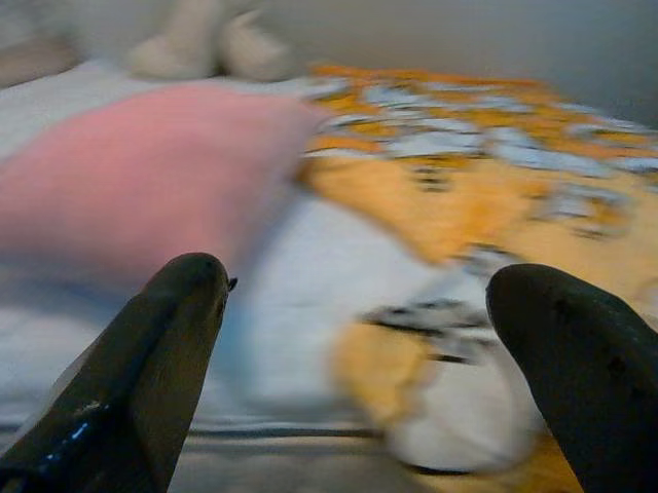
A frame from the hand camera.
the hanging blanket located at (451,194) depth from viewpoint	52.7 cm
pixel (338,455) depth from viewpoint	34.9 cm
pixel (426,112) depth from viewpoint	94.7 cm
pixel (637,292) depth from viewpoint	35.9 cm
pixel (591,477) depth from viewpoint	7.0 cm
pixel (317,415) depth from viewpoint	34.0 cm
